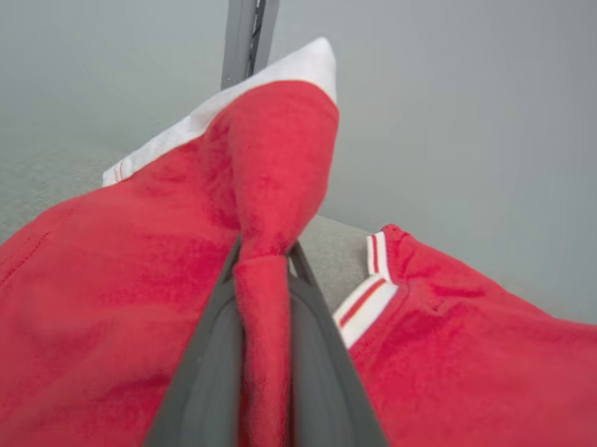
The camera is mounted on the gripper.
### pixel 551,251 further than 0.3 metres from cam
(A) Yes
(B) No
A

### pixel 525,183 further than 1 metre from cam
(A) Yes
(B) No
B

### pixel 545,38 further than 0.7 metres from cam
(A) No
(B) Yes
A

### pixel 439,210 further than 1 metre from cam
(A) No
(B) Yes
A

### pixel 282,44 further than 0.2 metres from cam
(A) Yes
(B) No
A

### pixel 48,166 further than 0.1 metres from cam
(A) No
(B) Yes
B

